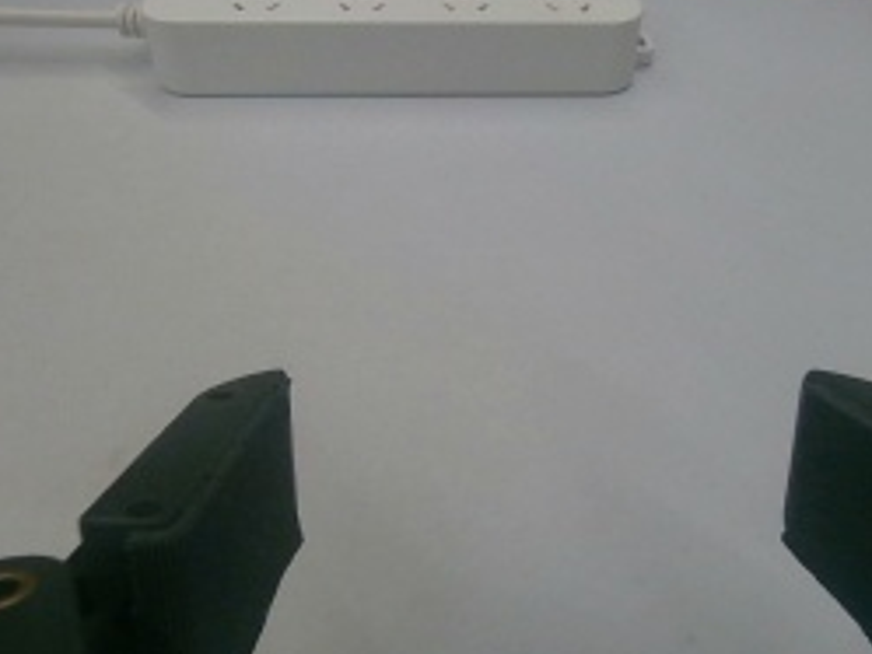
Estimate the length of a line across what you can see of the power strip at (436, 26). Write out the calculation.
Physical size ≈ 19.7 cm
Edges: (138, 26), (639, 26)
Size in the image = 639 − 138 = 501 px
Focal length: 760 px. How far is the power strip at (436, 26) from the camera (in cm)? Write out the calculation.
Distance from the camera = focal length × physical size ÷ size in the image = 760 × 19.7 ÷ 501 = 29.9 cm
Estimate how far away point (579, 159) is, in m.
0.29
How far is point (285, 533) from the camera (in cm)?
9.3
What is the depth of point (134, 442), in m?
0.20
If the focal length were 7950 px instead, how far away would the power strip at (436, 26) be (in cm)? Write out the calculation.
Distance from the camera = focal length × physical size ÷ size in the image = 7950 × 19.7 ÷ 501 = 312.6 cm
